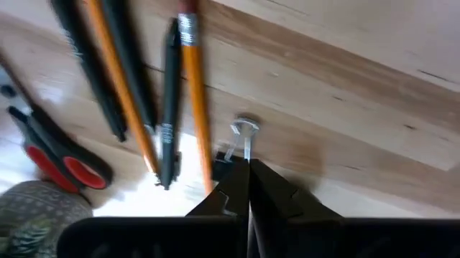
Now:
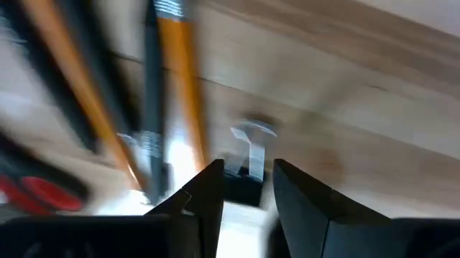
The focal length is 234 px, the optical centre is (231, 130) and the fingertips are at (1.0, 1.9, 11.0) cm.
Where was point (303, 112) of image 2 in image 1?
[283, 114]
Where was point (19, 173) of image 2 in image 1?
[62, 154]
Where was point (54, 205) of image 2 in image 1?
[85, 183]
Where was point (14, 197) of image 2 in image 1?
[52, 175]
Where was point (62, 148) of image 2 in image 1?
[94, 134]
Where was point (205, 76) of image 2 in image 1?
[211, 84]
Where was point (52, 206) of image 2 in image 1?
[83, 185]
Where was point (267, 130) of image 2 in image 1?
[255, 126]
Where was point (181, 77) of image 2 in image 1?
[192, 83]
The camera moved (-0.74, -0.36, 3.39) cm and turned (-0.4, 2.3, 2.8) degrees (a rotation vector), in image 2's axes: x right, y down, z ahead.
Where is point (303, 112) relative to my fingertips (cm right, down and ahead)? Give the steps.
In image 1: (283, 114)
Lens distortion: small
With the camera's turn undone = (283, 114) rotated by (0.4, -2.3, -2.8) degrees = (272, 110)
Parallax in x = 272 - 303 = -31 px
Pixels from centre = 272 - 231 = 41 px
Depth = (focal length · move right - pixels from centre · move ahead) / parallax = (234 · (-0.74) - 41 · 3.39) / (-31) = (-173.16 - 138.99) / (-31) = -312.15 / (-31) = 10.1 cm
Right of the camera = (x - centre x) · depth / focal length = (303 - 231) · 10.1 / 234 = 3.1 cm
Down from the camera = (y - centre y) · depth / focal length = (112 - 130) · 10.1 / 234 = -0.8 cm
From the fingertips = (right, down, depth) - fingertips = (3.1, -0.8, 10.1) - (1.0, 1.9, 11.0) = (2.1, -2.7, -0.9) cm
Between the fingers? no
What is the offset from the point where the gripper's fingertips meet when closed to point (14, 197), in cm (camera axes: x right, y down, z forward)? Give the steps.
In image 1: (52, 175)
Lens distortion: small
With the camera's turn undone = (52, 175) rotated by (0.4, -2.3, -2.8) degrees = (39, 184)
Parallax in x = 39 - 14 = 25 px
Pixels from centre = 39 - 231 = -192 px
Depth = (focal length · move right - pixels from centre · move ahead) / parallax = (234 · (-0.74) - (-192) · 3.39) / 25 = (-173.16 - (-650.88)) / 25 = 477.72 / 25 = 19.1 cm
Right of the camera ≈ -18.0 cm
Down from the camera ≈ 5.5 cm
From the fingertips = (right, down, depth) - fingertips = (-18.0, 5.5, 19.1) - (1.0, 1.9, 11.0) = (-19.0, 3.6, 8.1) cm
Between the fingers? no
